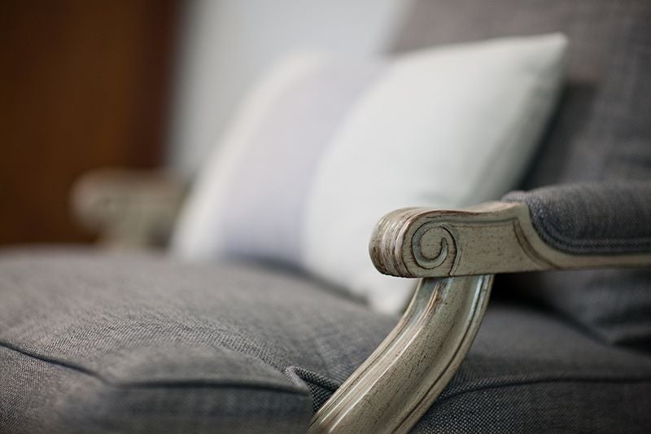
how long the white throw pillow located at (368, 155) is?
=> 0.432m
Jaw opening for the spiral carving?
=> 0.037m
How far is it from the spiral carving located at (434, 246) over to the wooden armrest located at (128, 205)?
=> 0.904m
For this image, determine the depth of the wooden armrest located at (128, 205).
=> 1.641m
